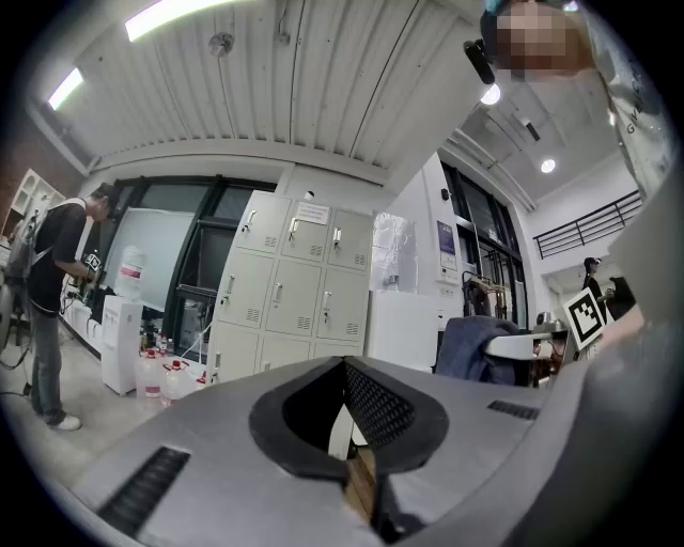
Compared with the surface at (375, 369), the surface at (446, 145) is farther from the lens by 270 cm.
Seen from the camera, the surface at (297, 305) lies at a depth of 92 cm.
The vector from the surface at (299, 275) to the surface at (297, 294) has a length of 12 cm.
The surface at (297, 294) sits 93 cm from the camera.
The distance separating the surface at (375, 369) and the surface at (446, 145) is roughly 472 cm.
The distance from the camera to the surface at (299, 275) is 96 cm.
